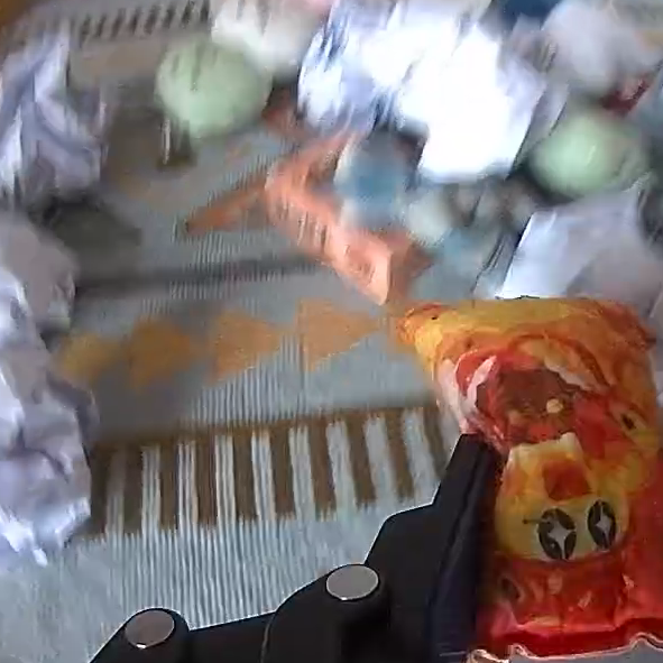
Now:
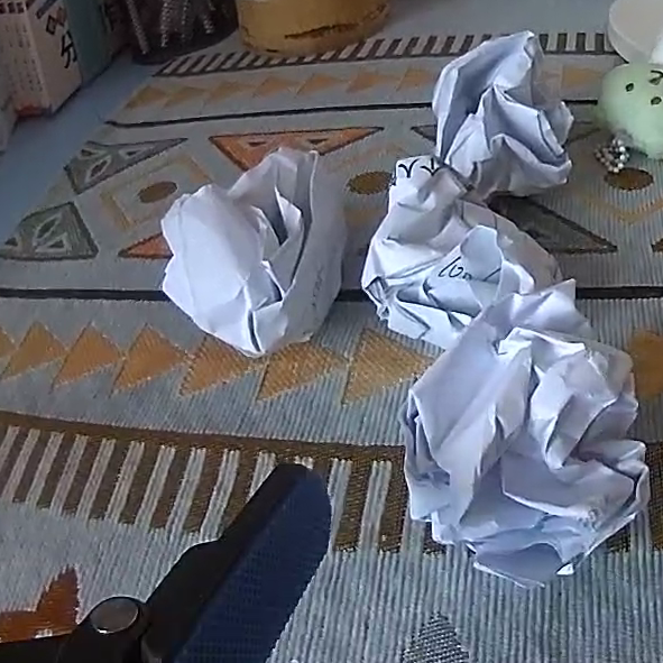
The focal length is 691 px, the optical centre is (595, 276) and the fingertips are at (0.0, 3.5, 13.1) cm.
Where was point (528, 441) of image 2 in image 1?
out of view
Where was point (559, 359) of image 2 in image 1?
out of view
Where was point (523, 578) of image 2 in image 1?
[21, 566]
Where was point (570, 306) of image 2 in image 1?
[8, 319]
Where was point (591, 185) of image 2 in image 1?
[141, 173]
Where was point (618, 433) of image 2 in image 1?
[62, 432]
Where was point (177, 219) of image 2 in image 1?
out of view
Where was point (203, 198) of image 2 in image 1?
out of view
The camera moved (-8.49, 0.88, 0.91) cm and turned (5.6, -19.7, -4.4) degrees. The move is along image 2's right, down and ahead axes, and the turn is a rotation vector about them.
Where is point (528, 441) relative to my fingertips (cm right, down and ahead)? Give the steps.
Match in image 1: out of view, so can't triangulate
Estimated depth: about 12.5 cm
Right of the camera = (x - centre x) * depth / focal length = (528 - 595) * 12.5 / 691 = -1.2 cm
Down from the camera = (y - centre y) * depth / focal length = (441 - 276) * 12.5 / 691 = 3.0 cm
From the fingertips = (right, down, depth) - fingertips = (-1.2, 3.0, 12.5) - (0.0, 3.5, 13.1) = (-1.2, -0.5, -0.6) cm
Between the fingers? yes
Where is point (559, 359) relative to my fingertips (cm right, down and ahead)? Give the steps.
Match in image 1: out of view, so can't triangulate
Estimated depth: about 13.0 cm
Right of the camera = (x - centre x) * depth / focal length = (559 - 595) * 13.0 / 691 = -0.7 cm
Down from the camera = (y - centre y) * depth / focal length = (359 - 276) * 13.0 / 691 = 1.6 cm
From the fingertips = (right, down, depth) - fingertips = (-0.7, 1.6, 13.0) - (0.0, 3.5, 13.1) = (-0.7, -1.9, -0.1) cm
Between the fingers? no
